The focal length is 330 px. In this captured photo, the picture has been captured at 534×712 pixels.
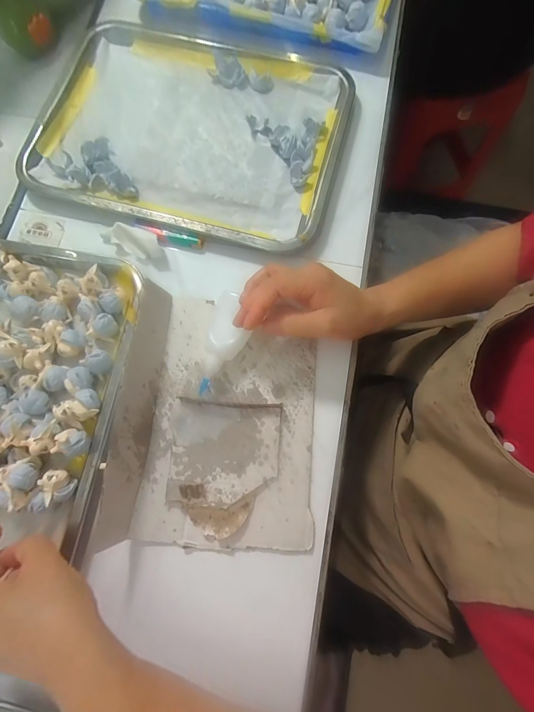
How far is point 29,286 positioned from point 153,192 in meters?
0.170

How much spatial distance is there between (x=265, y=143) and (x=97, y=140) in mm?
201

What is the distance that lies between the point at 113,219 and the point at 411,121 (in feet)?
2.917

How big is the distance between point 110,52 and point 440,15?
735 mm

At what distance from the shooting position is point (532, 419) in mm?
217

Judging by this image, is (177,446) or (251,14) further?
(251,14)

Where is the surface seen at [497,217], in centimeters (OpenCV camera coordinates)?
(54.8, -32.7, 79.0)

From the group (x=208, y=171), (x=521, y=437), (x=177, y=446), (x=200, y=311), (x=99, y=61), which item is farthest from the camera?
(x=99, y=61)

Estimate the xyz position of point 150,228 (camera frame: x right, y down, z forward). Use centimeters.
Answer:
(-12.6, -13.8, 36.0)

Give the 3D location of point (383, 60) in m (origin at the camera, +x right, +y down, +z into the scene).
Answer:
(0.147, -0.371, 0.418)

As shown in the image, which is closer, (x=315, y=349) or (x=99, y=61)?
(x=315, y=349)

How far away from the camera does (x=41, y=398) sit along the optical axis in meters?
0.310

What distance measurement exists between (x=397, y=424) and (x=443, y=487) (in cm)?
10.6

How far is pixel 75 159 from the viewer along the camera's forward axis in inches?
15.22

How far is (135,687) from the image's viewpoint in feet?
0.678

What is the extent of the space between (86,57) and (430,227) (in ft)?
2.425

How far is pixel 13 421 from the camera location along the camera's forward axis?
0.927ft

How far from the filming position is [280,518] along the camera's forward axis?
11.94 inches

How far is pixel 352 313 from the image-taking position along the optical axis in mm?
290

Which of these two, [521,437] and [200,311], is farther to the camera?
[200,311]

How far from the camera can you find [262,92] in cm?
41.4

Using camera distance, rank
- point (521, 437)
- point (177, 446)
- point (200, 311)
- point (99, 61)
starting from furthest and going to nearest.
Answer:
point (99, 61)
point (200, 311)
point (177, 446)
point (521, 437)

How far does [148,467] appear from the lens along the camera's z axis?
314mm
